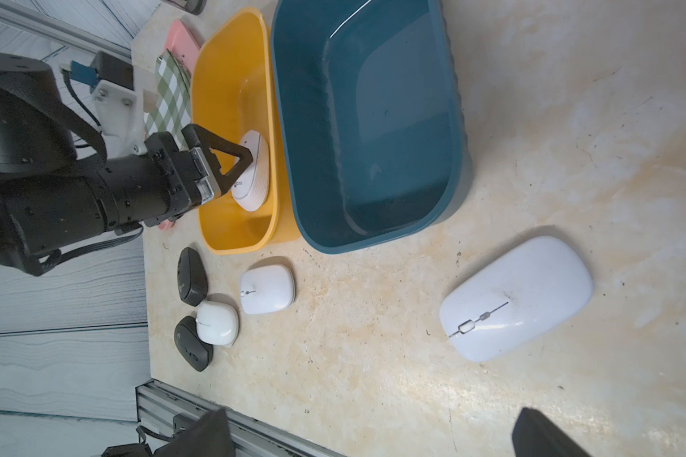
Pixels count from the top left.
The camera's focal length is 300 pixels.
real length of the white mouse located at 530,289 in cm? approx. 10.8cm
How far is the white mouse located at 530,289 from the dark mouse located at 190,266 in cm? approx. 49.2cm
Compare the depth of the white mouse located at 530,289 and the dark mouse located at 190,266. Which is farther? the dark mouse
